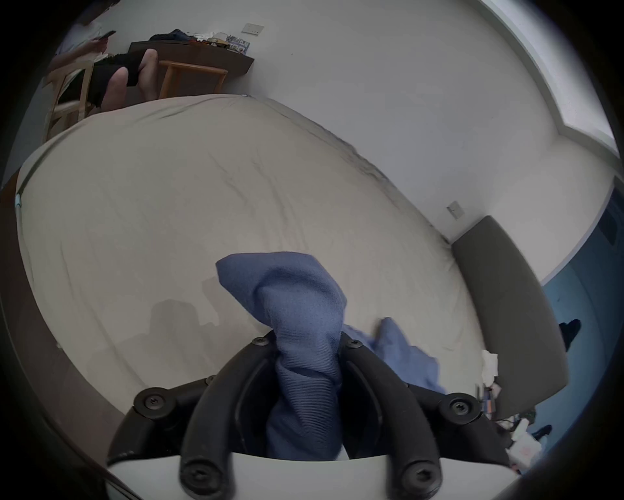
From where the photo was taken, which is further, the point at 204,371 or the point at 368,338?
the point at 368,338

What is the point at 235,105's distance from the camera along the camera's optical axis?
0.596m

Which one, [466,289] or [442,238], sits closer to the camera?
[466,289]

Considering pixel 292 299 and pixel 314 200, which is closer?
pixel 292 299

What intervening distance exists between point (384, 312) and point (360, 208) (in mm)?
345

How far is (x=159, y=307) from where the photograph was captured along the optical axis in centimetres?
14.6

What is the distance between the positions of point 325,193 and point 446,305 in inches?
24.59

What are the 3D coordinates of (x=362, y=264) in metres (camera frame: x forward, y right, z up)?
(0.393, 0.109, -0.029)

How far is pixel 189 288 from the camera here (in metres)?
0.179

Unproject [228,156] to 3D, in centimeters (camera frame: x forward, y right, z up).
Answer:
(35.4, -18.7, 21.2)

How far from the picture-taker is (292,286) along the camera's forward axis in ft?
0.324

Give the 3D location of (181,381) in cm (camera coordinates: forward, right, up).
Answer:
(12.0, -12.7, -12.6)

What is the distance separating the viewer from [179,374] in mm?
123

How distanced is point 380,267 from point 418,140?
116.5 cm

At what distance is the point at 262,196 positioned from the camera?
1.107ft

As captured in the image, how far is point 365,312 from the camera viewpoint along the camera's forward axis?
1.023 ft

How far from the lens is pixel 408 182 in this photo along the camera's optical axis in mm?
1241

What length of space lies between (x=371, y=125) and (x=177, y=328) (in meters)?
1.422

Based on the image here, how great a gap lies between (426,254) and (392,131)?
2.934 feet

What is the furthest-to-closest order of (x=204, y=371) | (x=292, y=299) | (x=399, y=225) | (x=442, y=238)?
(x=442, y=238) → (x=399, y=225) → (x=204, y=371) → (x=292, y=299)

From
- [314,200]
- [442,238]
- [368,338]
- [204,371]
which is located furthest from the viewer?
[442,238]

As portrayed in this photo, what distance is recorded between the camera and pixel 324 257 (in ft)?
1.100

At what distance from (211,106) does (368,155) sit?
107.8 centimetres
